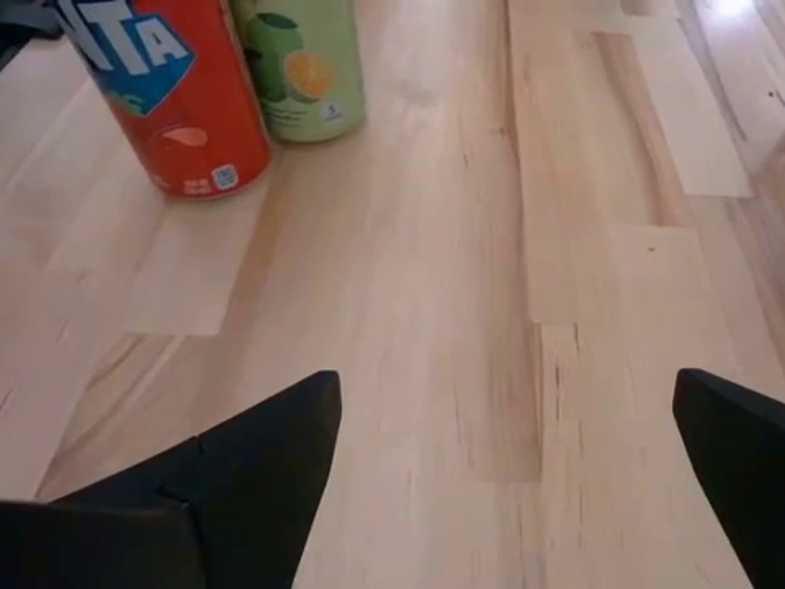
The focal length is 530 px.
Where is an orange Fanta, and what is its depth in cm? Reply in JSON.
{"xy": [157, 43], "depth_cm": 20.9}
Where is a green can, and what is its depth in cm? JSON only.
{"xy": [298, 35], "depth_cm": 25.4}
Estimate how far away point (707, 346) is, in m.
0.242
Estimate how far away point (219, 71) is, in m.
0.235
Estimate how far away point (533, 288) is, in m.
0.257
